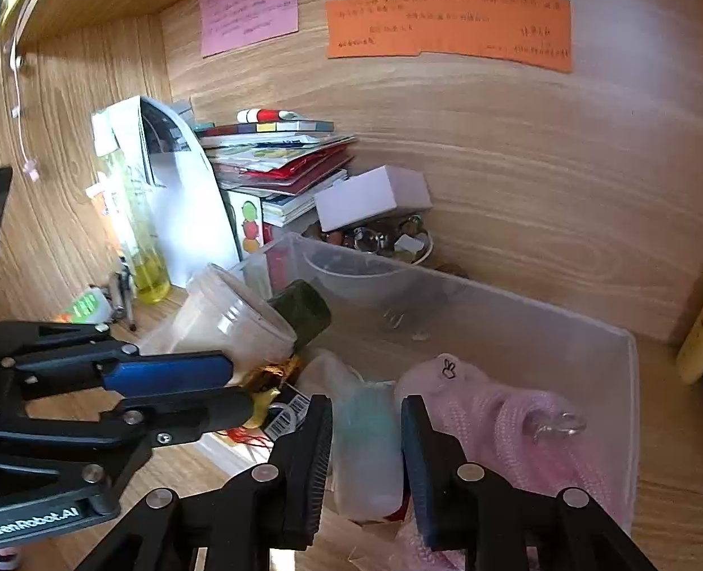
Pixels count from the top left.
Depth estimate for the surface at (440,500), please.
~0.068 m
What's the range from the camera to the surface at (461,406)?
~0.142 m
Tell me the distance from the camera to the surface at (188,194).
~0.273 m
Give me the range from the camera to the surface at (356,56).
~0.262 m
